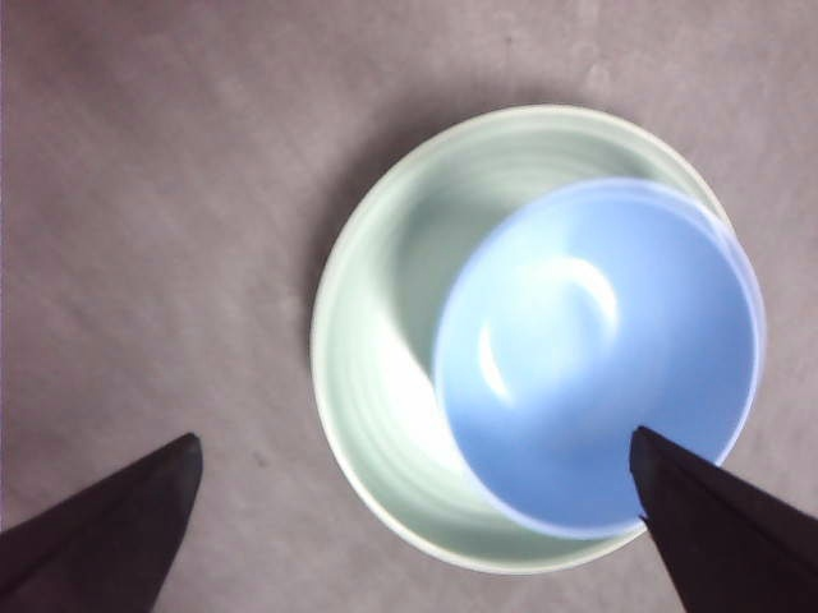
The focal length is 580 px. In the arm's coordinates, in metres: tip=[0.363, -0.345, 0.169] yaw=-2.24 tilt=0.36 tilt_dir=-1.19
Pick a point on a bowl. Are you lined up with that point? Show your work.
Bowl: pixel (594, 346)
Spot straight below the gripper: (367, 360)
Offset right in the picture ~ 0.108 m
Offset up in the picture ~ 0.002 m
Picture right, in the arm's axes = (cos(yaw), sin(yaw)) = (cos(-2.24), sin(-2.24)) = (-0.620, -0.784)
Picture up, in the arm's axes = (-sin(yaw), cos(yaw)) = (0.784, -0.620)
Move = offset right * picture right + offset up * picture up = 0.108 * (-0.620, -0.784) + 0.002 * (0.784, -0.620) = (-0.065, -0.086) m
New position = tip + move = (0.363, -0.345) + (-0.065, -0.086) = (0.298, -0.431) m
Length of the move = sqrt((-0.065)**2 + (-0.086)**2) = 0.108 m
Lined up (within 0.02 m)? 0.108 >= 0.02, so no
